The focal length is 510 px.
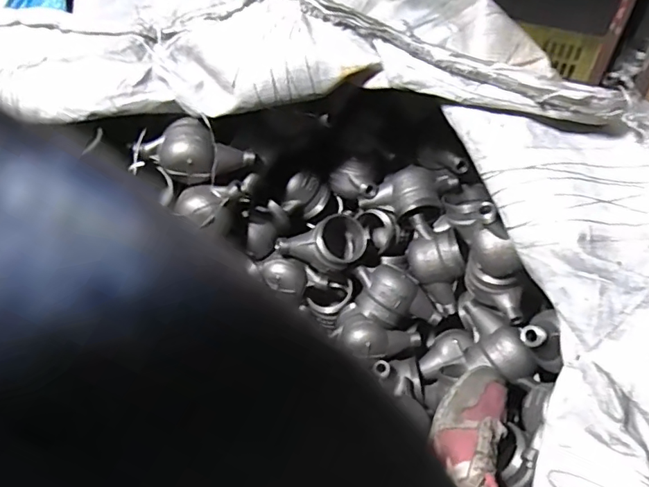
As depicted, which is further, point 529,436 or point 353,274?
point 353,274

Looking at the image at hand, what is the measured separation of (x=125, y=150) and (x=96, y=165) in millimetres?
51

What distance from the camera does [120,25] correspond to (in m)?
0.693

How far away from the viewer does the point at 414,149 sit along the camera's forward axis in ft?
2.769

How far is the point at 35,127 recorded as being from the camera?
599mm

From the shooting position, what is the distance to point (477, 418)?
612 mm

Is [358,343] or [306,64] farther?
[358,343]

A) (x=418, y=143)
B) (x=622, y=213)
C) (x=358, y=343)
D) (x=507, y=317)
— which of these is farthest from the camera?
(x=418, y=143)

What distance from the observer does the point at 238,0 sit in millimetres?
601

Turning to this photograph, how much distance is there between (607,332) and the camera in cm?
51.6

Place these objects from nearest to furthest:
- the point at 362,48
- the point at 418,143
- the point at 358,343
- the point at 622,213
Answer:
the point at 622,213
the point at 362,48
the point at 358,343
the point at 418,143

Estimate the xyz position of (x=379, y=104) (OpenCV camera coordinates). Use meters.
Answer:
(0.084, -0.212, 0.772)

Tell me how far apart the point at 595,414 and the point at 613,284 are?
5.23 inches

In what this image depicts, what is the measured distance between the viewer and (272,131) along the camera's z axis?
27.94 inches

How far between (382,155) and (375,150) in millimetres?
15

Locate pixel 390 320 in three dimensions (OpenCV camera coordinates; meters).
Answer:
(0.102, 0.119, 0.785)

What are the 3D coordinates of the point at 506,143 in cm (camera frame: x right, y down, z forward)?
(19.8, -10.9, 55.1)

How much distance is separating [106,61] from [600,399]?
0.669m

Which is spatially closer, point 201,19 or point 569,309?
point 569,309

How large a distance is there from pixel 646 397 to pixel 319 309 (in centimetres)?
47.8

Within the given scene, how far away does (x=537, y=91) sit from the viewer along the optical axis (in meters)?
0.510

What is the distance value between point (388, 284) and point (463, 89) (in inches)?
12.68

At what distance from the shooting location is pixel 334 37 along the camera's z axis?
59.2cm
